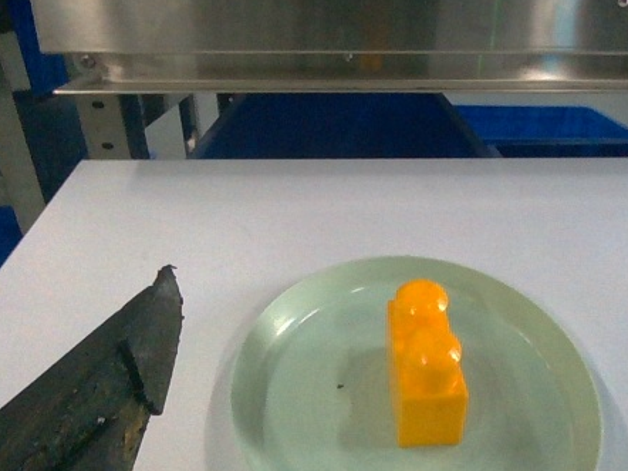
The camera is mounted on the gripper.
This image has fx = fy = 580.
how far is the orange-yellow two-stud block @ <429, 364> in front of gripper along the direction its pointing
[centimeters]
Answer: 10.4 cm.
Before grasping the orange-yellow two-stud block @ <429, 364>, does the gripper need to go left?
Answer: No.
